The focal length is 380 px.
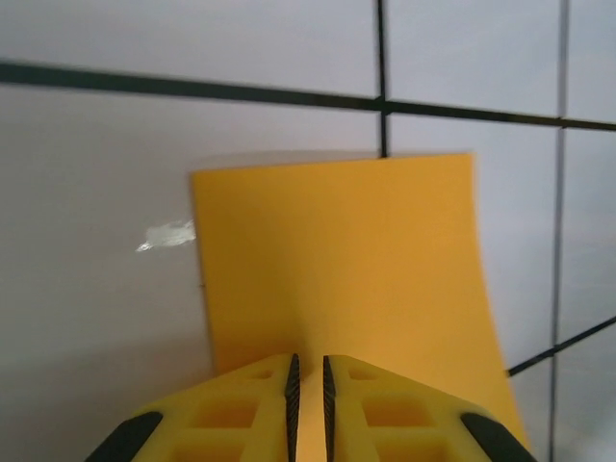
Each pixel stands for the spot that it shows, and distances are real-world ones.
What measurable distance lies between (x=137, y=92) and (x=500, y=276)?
135 millimetres

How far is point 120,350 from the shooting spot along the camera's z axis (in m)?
0.077

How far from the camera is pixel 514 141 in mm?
142

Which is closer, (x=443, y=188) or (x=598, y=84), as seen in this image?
(x=443, y=188)

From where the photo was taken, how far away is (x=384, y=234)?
0.366ft

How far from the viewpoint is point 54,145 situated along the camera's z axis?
0.068 m

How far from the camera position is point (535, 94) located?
147mm

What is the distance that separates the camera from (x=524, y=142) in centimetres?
14.5

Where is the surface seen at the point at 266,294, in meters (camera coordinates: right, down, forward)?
(-0.010, 0.015, 0.093)

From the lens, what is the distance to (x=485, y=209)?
13.6 cm

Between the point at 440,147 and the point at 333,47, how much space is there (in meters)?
0.048

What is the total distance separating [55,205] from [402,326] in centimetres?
9.7

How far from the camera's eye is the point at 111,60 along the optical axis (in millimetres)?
72

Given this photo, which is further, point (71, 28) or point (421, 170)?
point (421, 170)

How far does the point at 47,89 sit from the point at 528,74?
15.6 centimetres

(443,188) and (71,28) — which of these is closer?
(71,28)

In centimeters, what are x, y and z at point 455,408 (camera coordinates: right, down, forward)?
(2.6, 3.0, 6.5)

